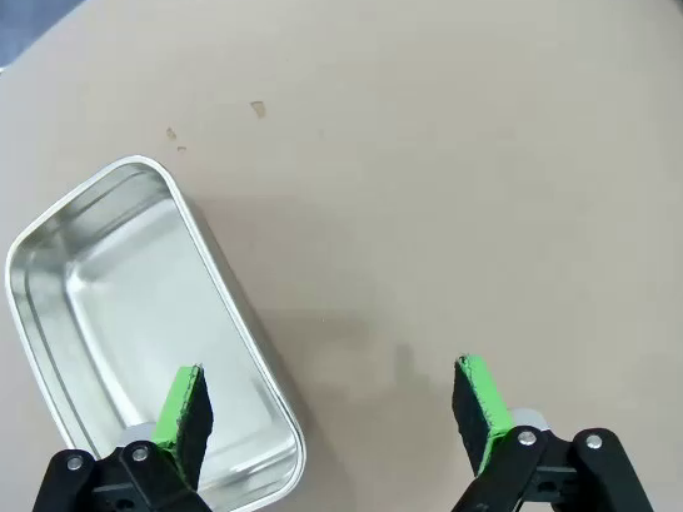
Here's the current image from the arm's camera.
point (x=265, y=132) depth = 26.3 centimeters
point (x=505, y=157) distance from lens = 25.0 centimeters
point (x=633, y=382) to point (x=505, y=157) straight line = 16.0 centimeters
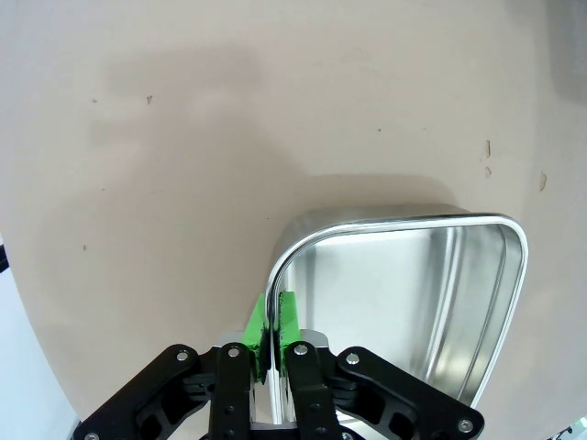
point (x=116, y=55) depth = 14.0 centimeters
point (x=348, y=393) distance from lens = 9.8 centimeters
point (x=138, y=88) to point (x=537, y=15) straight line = 24.8 centimeters
